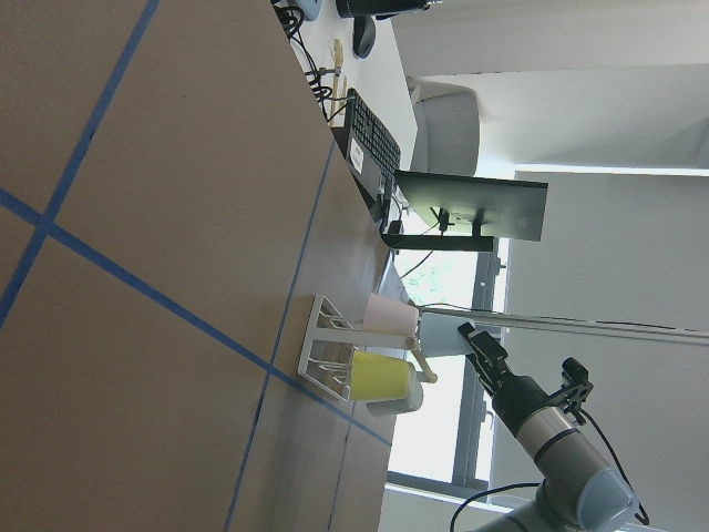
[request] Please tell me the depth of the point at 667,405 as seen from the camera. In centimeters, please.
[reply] 227.2
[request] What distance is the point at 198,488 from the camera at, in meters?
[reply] 0.568
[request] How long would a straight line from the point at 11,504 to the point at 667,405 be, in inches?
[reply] 100.3
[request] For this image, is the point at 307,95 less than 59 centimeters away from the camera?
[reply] No
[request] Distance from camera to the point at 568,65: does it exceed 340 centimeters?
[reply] No
